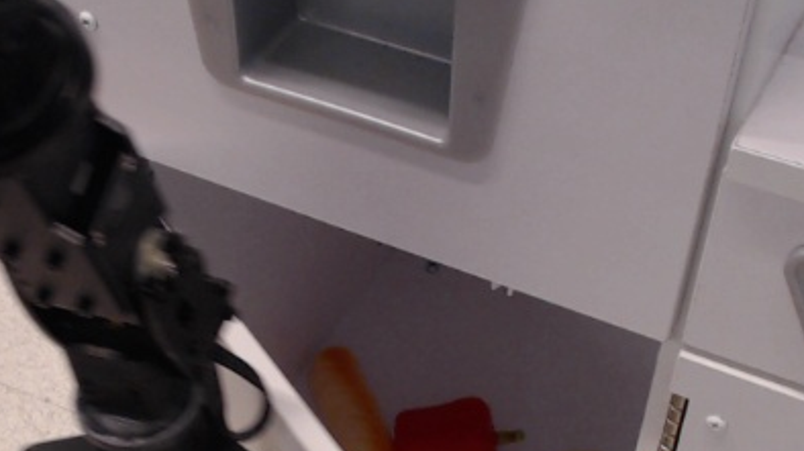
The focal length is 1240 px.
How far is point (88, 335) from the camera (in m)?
0.36
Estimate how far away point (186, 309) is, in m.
0.38
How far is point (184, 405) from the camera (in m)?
0.39
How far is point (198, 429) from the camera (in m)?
0.41
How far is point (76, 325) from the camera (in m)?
0.36
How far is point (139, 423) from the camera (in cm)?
38.1
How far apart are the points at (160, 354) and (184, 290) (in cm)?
2.3
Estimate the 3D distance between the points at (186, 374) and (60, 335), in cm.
4.0
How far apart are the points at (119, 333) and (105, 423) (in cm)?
3.6
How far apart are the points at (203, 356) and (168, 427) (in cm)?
2.5
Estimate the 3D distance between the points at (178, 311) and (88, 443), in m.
0.11
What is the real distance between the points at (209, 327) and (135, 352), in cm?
2.9
